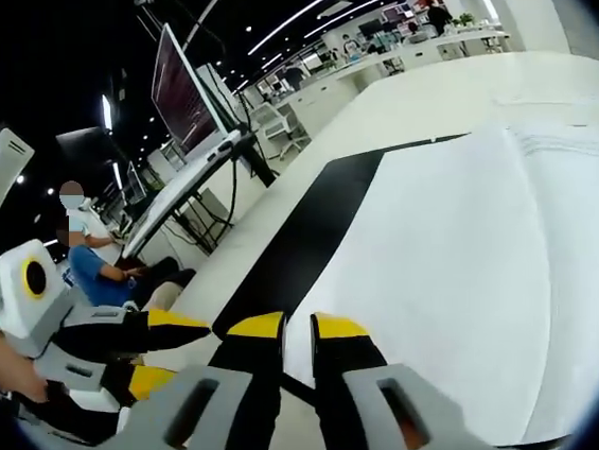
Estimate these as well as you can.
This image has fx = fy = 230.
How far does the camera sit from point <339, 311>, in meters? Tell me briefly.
From the viewpoint of this photo, point <339, 311> is 0.159 meters away.
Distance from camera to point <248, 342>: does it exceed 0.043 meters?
Yes
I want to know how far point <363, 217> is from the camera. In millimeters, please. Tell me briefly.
The distance from the camera to point <363, 217> is 226 millimeters.
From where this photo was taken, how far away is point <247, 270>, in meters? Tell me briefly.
Point <247, 270> appears at a camera distance of 0.275 meters.
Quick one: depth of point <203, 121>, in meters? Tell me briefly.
The camera is separated from point <203, 121> by 0.332 meters.
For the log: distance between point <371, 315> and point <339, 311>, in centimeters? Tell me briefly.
The direct distance between point <371, 315> and point <339, 311> works out to 2.7 centimeters.
